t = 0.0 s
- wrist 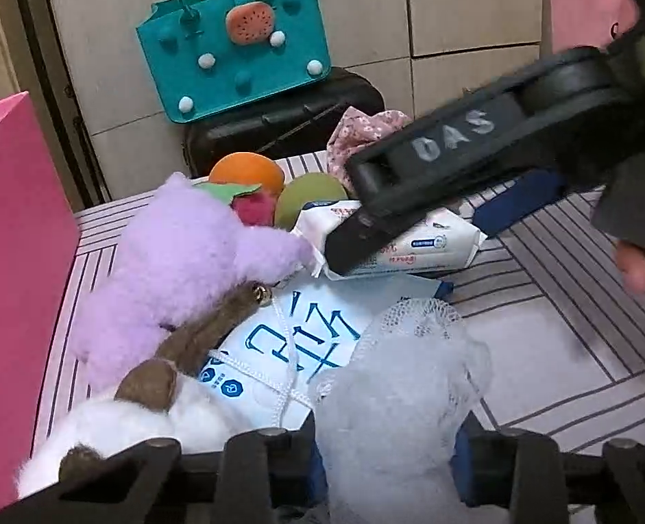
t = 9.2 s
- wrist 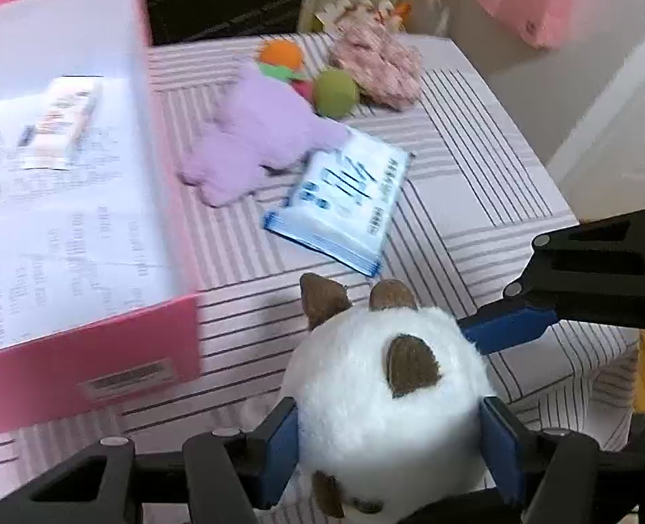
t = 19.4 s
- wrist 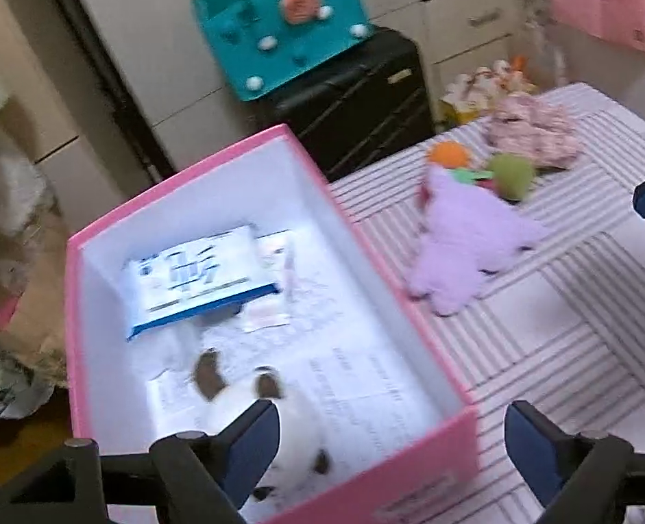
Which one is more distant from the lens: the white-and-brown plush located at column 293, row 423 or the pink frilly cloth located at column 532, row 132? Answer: the pink frilly cloth
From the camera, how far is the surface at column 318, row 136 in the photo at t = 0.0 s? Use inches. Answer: approximately 34.0 inches
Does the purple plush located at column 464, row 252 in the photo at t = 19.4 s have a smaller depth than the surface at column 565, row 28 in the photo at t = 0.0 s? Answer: yes
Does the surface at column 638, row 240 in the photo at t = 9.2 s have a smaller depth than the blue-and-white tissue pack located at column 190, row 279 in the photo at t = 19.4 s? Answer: yes
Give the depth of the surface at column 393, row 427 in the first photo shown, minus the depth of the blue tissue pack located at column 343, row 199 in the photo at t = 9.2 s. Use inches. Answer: -10.0 inches
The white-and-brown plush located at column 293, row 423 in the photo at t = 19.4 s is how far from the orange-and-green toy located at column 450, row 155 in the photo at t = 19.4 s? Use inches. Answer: approximately 10.9 inches
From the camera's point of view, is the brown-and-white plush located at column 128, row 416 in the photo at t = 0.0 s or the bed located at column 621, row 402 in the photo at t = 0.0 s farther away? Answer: the bed
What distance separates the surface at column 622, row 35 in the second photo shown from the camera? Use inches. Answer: approximately 31.1 inches
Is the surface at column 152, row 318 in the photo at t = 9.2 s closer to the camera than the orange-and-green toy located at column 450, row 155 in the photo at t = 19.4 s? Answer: yes
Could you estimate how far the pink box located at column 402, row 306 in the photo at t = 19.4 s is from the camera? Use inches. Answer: approximately 10.4 inches
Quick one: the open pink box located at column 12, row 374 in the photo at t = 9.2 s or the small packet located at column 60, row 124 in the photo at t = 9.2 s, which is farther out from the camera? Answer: the small packet
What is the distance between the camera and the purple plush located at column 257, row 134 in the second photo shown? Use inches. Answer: approximately 13.9 inches
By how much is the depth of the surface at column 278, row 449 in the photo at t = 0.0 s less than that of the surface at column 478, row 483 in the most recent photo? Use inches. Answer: 7.3 inches
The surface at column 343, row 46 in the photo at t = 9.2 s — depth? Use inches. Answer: approximately 17.8 inches
